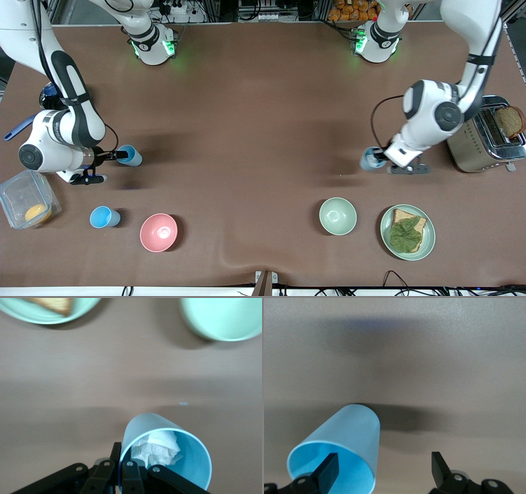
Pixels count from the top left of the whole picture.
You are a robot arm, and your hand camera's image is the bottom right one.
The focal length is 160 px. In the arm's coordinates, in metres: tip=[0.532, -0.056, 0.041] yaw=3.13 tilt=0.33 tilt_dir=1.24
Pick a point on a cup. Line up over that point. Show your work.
Cup: pixel (342, 455)
Going straight down, the gripper lands at: (391, 425)
Gap right in the picture ≈ -0.057 m
Gap up in the picture ≈ -0.022 m
Picture right, in the arm's axes = (cos(yaw), sin(yaw)) = (cos(3.13), sin(3.13)) = (-1.000, 0.012)
Picture up, in the arm's axes = (-sin(yaw), cos(yaw)) = (-0.012, -1.000)
Move = gap right * picture right + gap up * picture up = -0.057 * (-1.000, 0.012) + (-0.022) * (-0.012, -1.000) = (0.057, 0.021) m
Target = tip + move = (0.532, -0.056) + (0.057, 0.021) = (0.589, -0.035) m
Length of the move = sqrt(0.057^2 + 0.021^2) = 0.061 m
Lined up already (within 0.02 m)? 0.061 >= 0.02, so no
